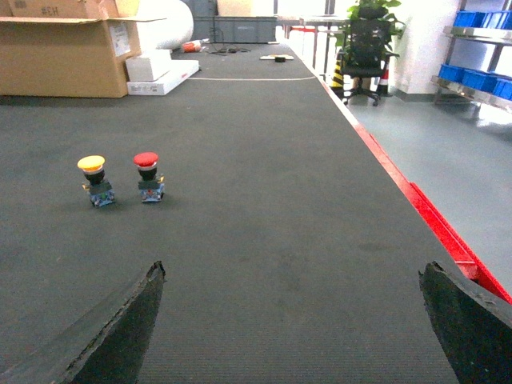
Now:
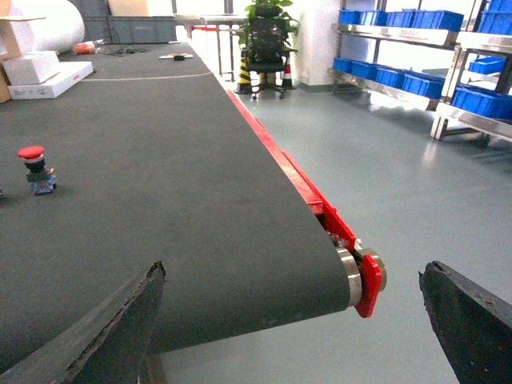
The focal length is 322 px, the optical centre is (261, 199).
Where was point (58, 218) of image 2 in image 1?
[165, 236]
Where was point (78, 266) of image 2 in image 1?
[184, 304]
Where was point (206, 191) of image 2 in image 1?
[323, 225]
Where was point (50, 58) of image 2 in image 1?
[164, 57]
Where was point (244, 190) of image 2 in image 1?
[369, 230]
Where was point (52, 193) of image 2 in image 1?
[159, 202]
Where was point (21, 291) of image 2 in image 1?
hidden
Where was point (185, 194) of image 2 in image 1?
[298, 224]
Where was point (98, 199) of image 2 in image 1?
[205, 218]
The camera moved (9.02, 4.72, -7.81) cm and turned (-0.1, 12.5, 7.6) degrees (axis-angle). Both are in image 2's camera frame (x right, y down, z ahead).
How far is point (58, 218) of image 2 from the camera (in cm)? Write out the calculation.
Match in image 1: (165, 236)
Lens distortion: small
Without the rotation = (165, 236) rotated by (0.1, -12.5, -7.6) degrees = (89, 257)
Disparity in y = 257 − 218 = 39 px
Pixels from centre = 257 − 199 = 58 px
Depth = (focal length × move down − pixels from centre × move ahead) / disparity = (322 × 4.72 − 58 × (-7.81)) / 39 = (1519.84 − (-452.98)) / 39 = 1972.82 / 39 = 50.6 cm
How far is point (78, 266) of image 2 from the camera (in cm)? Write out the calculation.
Match in image 1: (184, 304)
Lens distortion: small
Without the rotation = (184, 304) rotated by (0.1, -12.5, -7.6) degrees = (121, 326)
Disparity in y = 326 − 266 = 60 px
Pixels from centre = 326 − 199 = 127 px
Depth = (focal length × move down − pixels from centre × move ahead) / disparity = (322 × 4.72 − 127 × (-7.81)) / 60 = (1519.84 − (-991.87)) / 60 = 2511.71 / 60 = 41.9 cm
